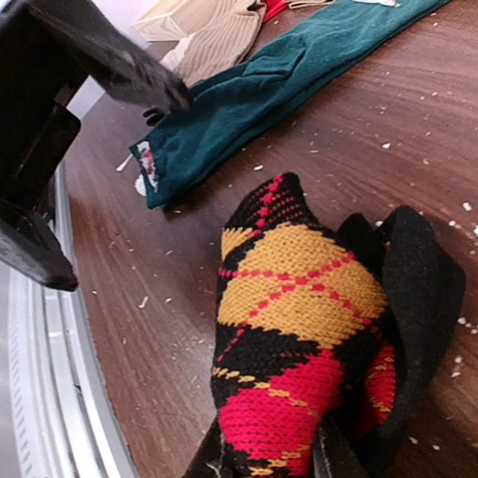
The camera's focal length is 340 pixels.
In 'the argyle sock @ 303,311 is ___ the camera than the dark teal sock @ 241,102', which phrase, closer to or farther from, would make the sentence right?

closer to

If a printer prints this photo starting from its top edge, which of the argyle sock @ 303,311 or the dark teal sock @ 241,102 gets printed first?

the dark teal sock

